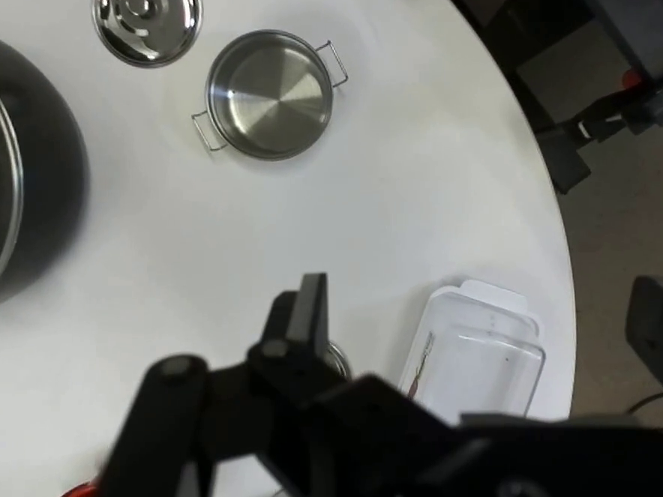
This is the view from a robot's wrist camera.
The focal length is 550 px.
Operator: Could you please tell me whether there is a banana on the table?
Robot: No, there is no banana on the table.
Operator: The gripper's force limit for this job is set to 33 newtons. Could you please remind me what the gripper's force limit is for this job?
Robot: The gripper's force limit is 33 newtons.
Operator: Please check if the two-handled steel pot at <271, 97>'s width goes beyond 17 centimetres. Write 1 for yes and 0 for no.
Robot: 0
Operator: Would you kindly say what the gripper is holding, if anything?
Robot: Nothing that can be clearly seen.
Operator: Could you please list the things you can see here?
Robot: Steel pot, shiny metal lid, large dark rounded object, clear plastic container, white table, black gripper, part of a red object.
